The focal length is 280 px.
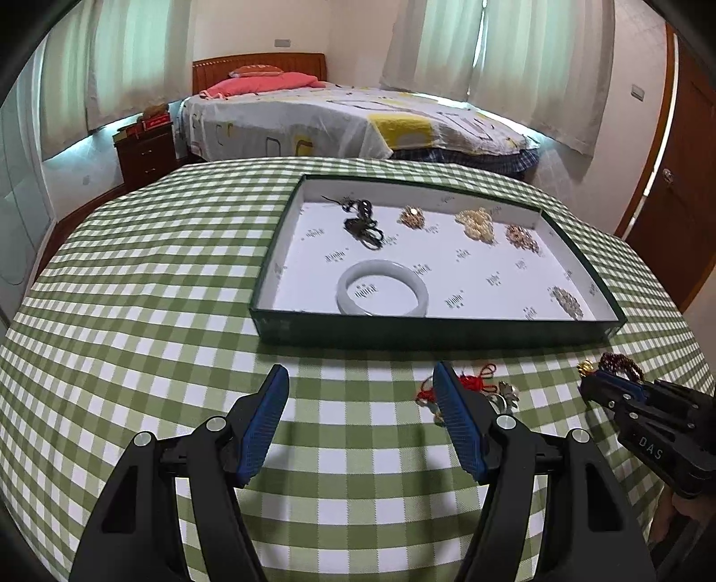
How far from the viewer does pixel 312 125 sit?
60.0 centimetres

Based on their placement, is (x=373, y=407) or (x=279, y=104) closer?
(x=373, y=407)

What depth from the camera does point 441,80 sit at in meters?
1.373

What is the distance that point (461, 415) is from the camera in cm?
8.1

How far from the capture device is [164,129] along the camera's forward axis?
124.3cm

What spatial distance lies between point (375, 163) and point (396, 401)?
1.432 ft

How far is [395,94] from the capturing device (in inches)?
54.51

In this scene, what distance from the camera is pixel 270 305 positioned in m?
0.182

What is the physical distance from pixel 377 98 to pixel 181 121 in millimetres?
1597

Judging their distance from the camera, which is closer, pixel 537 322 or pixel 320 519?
pixel 320 519

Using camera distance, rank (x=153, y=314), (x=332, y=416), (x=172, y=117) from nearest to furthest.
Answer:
(x=332, y=416) → (x=153, y=314) → (x=172, y=117)

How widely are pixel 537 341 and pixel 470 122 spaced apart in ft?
3.848

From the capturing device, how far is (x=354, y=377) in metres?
0.162

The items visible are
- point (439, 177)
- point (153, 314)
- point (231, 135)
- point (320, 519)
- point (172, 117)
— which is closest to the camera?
point (320, 519)

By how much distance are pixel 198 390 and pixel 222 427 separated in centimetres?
9.3

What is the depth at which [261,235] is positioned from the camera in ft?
0.838

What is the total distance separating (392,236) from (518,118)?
5.398 feet

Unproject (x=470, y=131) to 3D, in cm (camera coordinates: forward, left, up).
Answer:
(84.6, -41.5, 64.1)

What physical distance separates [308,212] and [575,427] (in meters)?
0.323

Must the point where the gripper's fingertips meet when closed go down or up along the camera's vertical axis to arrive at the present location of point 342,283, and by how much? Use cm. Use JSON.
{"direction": "up", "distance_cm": 4.6}

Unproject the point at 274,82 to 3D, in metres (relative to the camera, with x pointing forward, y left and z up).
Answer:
(1.480, 0.642, 1.604)

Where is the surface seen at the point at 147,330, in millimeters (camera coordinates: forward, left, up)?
(163, 164, -24)

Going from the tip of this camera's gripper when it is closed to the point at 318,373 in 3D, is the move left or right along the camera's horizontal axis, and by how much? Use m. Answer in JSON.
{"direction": "left", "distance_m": 0.026}

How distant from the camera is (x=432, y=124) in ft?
1.989

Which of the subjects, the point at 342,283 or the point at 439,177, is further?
the point at 439,177

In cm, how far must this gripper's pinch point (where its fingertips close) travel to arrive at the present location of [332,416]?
3.6

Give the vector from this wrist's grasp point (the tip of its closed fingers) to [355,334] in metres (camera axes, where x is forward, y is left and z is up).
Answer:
(0.030, 0.003, 0.014)
